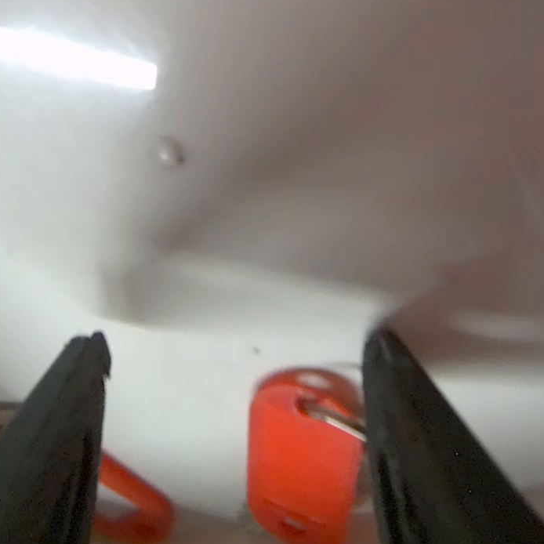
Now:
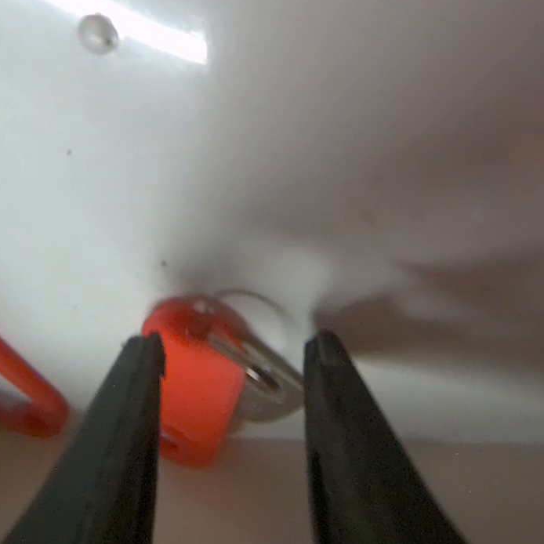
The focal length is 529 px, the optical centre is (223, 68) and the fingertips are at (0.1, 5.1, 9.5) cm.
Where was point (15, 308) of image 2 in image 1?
[114, 418]
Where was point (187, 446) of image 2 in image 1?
[315, 529]
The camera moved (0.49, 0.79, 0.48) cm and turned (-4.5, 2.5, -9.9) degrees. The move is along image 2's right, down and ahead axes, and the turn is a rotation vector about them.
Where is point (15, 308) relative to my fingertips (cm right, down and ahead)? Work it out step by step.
Match in image 1: (114, 418)
Lens distortion: small, but non-square pixels can throw off triangulation
Depth by eye ≈ 11.6 cm
Right of the camera ≈ -4.6 cm
Down from the camera ≈ 4.9 cm
From the fingertips = (right, down, depth) - fingertips = (-4.6, 4.9, 11.6) - (0.1, 5.1, 9.5) = (-4.7, -0.2, 2.1) cm
Would the fingertips close on that exact spot? no
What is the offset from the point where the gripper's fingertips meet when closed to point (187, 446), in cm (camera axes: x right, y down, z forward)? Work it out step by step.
Match in image 1: (315, 529)
Lens distortion: small, but non-square pixels can throw off triangulation
Depth by eye ≈ 11.1 cm
Right of the camera ≈ -0.8 cm
Down from the camera ≈ 7.4 cm
From the fingertips = (right, down, depth) - fingertips = (-0.8, 7.4, 11.1) - (0.1, 5.1, 9.5) = (-0.9, 2.3, 1.6) cm
Would the fingertips close on that exact spot? no
